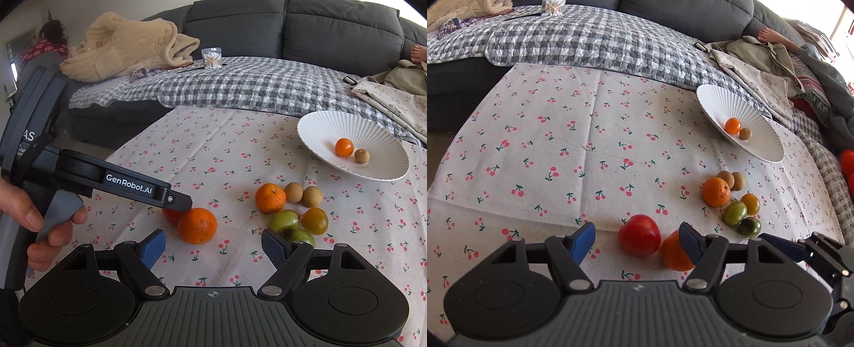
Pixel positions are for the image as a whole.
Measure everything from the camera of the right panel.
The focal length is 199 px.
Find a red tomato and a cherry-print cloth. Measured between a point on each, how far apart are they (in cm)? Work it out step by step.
Red tomato: pixel (640, 235), depth ~ 16.3 cm
Cherry-print cloth: pixel (587, 150), depth ~ 23.4 cm
Difference across the image ~ 10.4 cm
Depth difference = 23.4 - 16.3 = 7.1 cm
Straight-line distance = sqrt(difference across the image**2 + depth difference**2) = sqrt(10.4**2 + 7.1**2) = 12.6 cm
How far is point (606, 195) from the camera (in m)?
0.21
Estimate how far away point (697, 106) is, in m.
0.38
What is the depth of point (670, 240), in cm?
17.0
